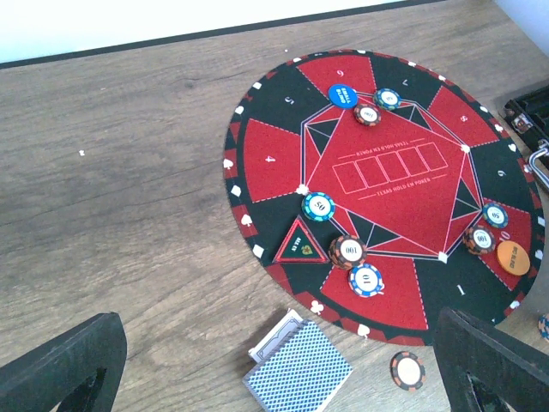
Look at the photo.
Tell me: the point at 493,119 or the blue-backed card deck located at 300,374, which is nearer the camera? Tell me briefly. The nearer one is the blue-backed card deck located at 300,374.
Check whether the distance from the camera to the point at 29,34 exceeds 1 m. no
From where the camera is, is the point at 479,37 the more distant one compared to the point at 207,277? yes
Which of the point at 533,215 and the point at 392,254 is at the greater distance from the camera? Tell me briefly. The point at 533,215 is the farther one.
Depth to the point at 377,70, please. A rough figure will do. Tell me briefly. The point at 377,70 sits about 0.58 m away.
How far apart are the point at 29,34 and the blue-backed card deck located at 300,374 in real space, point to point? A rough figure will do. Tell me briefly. That's roughly 0.56 m.
